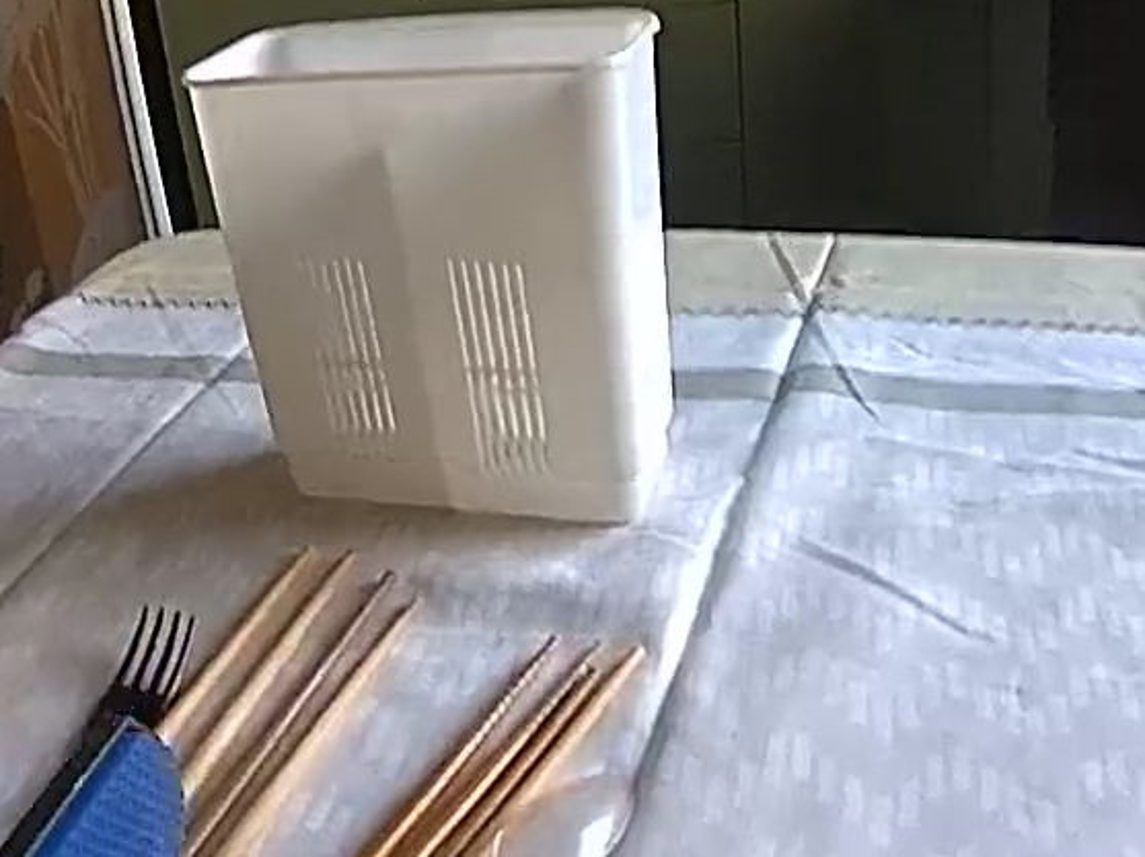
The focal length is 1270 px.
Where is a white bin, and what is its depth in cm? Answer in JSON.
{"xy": [445, 225], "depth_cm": 37.0}
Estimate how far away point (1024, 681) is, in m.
0.34
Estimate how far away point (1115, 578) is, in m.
0.38
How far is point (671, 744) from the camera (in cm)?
32.9
